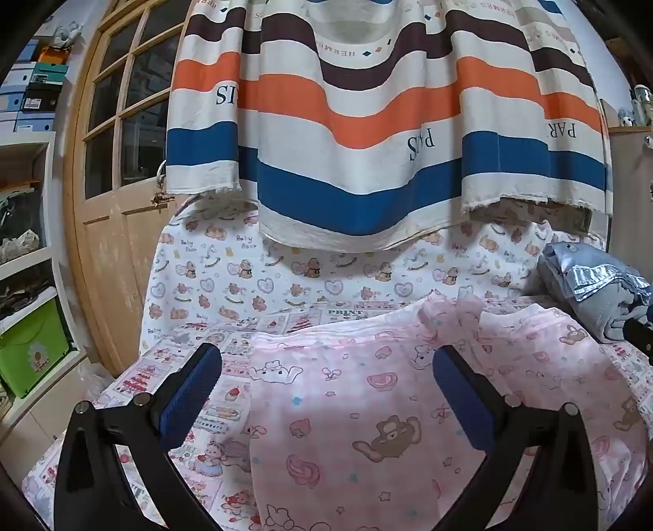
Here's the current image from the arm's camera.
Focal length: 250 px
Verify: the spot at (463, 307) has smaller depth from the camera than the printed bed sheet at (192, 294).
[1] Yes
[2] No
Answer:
[1]
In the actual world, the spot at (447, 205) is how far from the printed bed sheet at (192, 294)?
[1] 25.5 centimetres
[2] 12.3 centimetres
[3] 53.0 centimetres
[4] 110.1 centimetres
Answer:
[3]
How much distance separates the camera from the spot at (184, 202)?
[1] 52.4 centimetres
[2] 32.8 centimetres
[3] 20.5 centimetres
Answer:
[1]
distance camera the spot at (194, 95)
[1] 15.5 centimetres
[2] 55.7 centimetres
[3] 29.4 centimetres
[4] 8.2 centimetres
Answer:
[3]
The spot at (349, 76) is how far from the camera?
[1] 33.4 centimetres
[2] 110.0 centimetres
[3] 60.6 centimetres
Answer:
[1]
